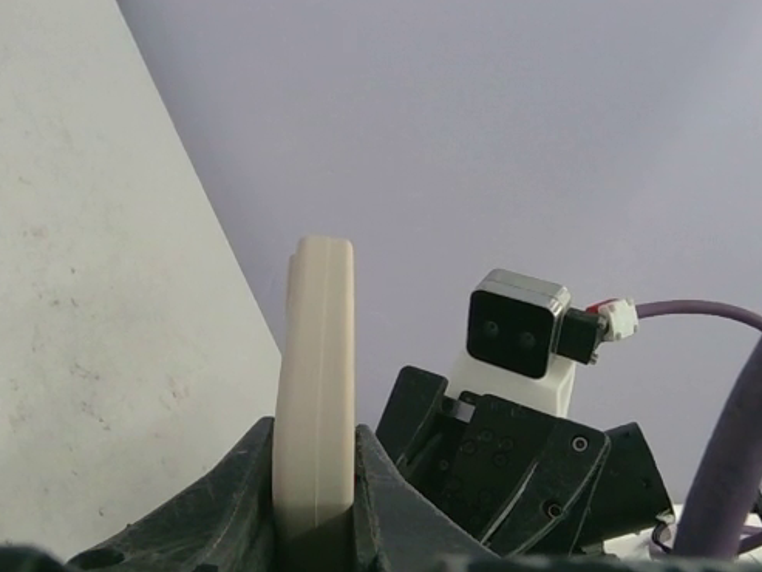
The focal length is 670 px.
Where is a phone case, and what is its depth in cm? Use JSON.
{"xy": [317, 350], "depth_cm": 11.3}
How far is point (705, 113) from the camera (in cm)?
72.2
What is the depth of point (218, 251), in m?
0.762
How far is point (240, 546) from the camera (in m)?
0.082
